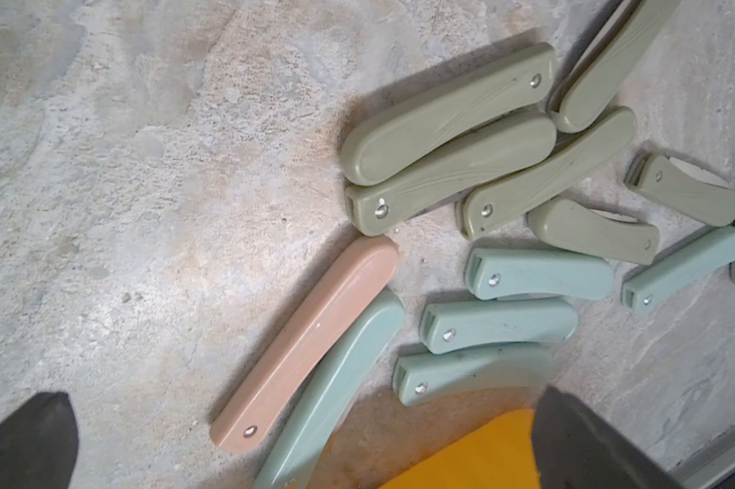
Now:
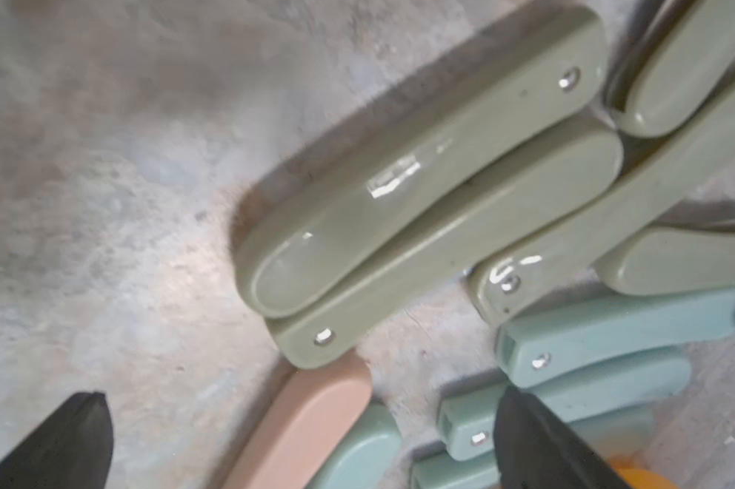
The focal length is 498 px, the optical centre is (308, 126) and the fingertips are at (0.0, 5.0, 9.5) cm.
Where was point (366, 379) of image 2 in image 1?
[394, 259]
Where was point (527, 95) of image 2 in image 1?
[515, 81]
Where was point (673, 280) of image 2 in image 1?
[574, 237]
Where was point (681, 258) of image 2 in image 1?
[579, 224]
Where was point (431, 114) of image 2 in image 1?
[462, 81]
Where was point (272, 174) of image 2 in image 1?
[373, 94]
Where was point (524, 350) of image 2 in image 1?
[486, 267]
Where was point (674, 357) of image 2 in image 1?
[568, 307]
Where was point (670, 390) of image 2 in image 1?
[563, 335]
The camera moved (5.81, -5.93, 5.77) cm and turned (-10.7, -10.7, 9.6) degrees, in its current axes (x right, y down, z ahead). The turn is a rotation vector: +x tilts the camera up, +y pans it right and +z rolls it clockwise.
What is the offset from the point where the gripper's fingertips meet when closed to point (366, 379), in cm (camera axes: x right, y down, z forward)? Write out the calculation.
Match in image 1: (394, 259)
Lens distortion: small
Without the rotation = (394, 259) rotated by (10.7, 10.7, -9.6) degrees = (504, 143)
Shift in y = 143 - 379 = -236 px
Pixels from centre = 143 - 126 = 17 px
Depth = (focal length * move down - pixels from centre * move ahead) / shift = (498 * (-5.93) - 17 * 5.77) / (-236) = (-2953.14 - 98.09) / (-236) = -3051.23 / (-236) = 12.9 cm
Right of the camera ~ 1.5 cm
Down from the camera ~ 6.1 cm
From the fingertips = (right, down, depth) - fingertips = (1.5, 6.1, 12.9) - (0.0, 5.0, 9.5) = (1.5, 1.1, 3.4) cm
Is that point where the fingertips would close? no
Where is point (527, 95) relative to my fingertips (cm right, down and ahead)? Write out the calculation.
Match in image 1: (515, 81)
Lens distortion: small
Without the rotation = (515, 81) rotated by (10.7, 10.7, -9.6) degrees = (626, -74)
Shift in y = -74 - 95 = -169 px
Pixels from centre = -74 - 126 = -200 px
Depth = (focal length * move down - pixels from centre * move ahead) / shift = (498 * (-5.93) - (-200) * 5.77) / (-169) = (-2953.14 - (-1154)) / (-169) = -1799.14 / (-169) = 10.6 cm
Right of the camera = (x - centre x) * depth / focal length = (527 - 308) * 10.6 / 498 = 4.7 cm
Down from the camera = (y - centre y) * depth / focal length = (95 - 126) * 10.6 / 498 = -0.7 cm
From the fingertips = (right, down, depth) - fingertips = (4.7, -0.7, 10.6) - (0.0, 5.0, 9.5) = (4.7, -5.7, 1.1) cm
Is that point where the fingertips would close? no
